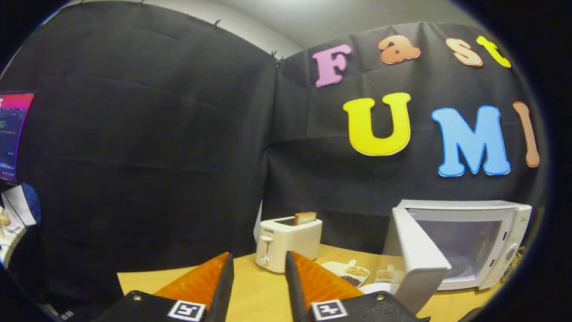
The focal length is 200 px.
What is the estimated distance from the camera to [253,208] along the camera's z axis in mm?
997

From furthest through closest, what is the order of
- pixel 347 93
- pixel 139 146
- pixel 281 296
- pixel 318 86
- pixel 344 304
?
pixel 318 86 > pixel 347 93 > pixel 139 146 > pixel 281 296 > pixel 344 304

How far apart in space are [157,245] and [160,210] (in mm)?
181

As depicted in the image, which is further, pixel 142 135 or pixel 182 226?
pixel 182 226

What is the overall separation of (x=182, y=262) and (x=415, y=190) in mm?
1036

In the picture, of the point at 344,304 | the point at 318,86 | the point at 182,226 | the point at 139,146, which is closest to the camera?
the point at 344,304

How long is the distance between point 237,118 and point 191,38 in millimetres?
614

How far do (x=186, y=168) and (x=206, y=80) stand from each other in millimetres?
511

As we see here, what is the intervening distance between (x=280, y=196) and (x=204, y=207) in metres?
0.39

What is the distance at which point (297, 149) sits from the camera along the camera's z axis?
0.99 metres

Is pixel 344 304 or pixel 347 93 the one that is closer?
pixel 344 304

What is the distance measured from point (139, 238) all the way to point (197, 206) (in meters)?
0.32

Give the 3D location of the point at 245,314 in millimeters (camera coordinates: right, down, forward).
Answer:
(-65, 337, 258)

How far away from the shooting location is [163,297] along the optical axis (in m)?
0.05

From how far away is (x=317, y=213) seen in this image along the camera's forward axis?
0.84 metres

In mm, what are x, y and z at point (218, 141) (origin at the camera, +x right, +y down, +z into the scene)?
(-316, -111, 883)

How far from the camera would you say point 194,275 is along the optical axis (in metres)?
0.09

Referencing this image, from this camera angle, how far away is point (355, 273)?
44.9 centimetres

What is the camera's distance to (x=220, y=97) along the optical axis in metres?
0.90

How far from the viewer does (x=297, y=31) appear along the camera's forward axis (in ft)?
6.52

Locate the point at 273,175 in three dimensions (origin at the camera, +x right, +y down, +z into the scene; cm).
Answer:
(-6.7, 8.8, 104.7)

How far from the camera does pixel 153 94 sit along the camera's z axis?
65.1 cm

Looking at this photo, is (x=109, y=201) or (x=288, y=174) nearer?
(x=109, y=201)
